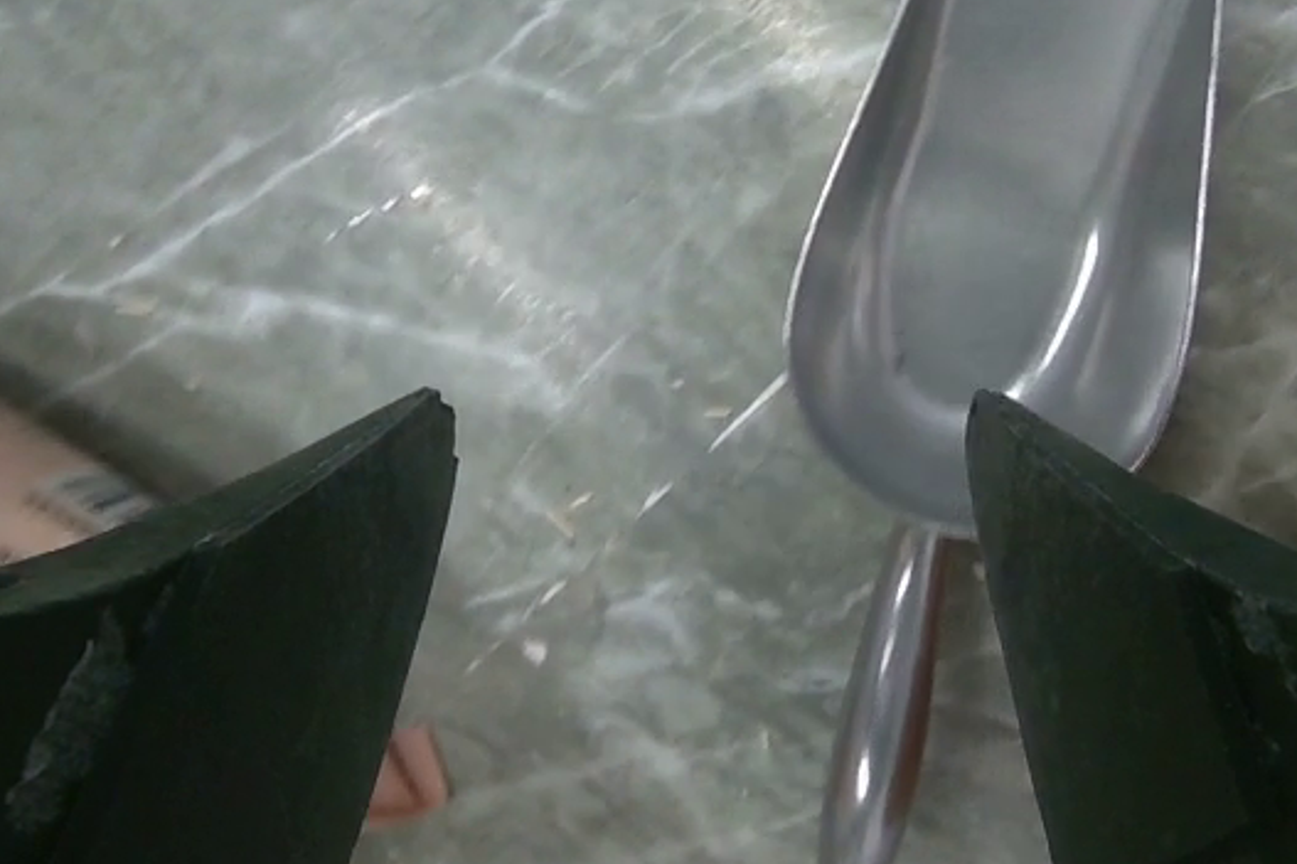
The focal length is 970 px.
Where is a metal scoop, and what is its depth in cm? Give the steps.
Location: (1020, 173)
Opposite edges: (786, 347), (1165, 421)
Size in pixels = √((1165 − 786)² + (421 − 347)²) = 386 px
Actual size ≈ 9.1 cm
Distance from the camera = focal length × actual size / size in pixels = 970 × 9.1 / 386 = 22.9 cm
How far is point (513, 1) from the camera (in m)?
0.247
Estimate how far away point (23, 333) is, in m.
0.280
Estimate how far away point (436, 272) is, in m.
0.258
